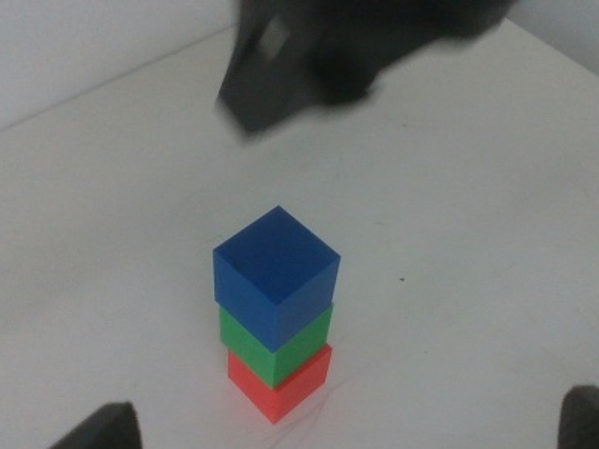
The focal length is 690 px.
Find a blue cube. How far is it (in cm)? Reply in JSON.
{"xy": [277, 265], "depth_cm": 37.7}
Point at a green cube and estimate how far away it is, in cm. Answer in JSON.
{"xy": [274, 366], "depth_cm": 41.9}
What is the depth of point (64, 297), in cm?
55.1
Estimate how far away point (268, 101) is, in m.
0.21
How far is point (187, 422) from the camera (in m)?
0.49
